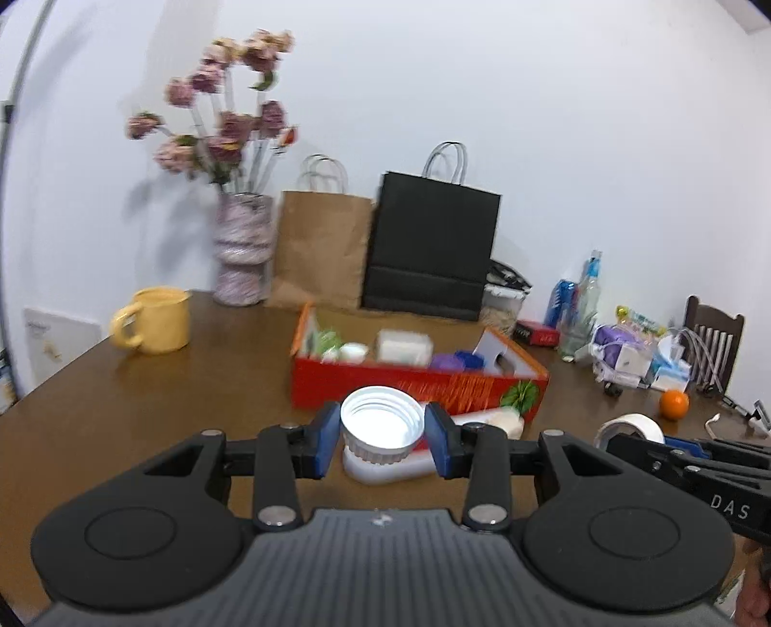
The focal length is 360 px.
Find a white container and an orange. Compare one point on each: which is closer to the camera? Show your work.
White container: pixel (404, 345), depth ≈ 57.3 cm
Orange: pixel (673, 403), depth ≈ 48.8 cm
Comparison: 48.8 < 57.3
Answer: orange
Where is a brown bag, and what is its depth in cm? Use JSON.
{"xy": [321, 251], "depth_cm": 75.2}
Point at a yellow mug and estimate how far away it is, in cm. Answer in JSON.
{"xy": [157, 326], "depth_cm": 44.6}
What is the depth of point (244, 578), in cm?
4.1
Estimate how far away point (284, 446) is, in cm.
9.0
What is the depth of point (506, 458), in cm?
8.3
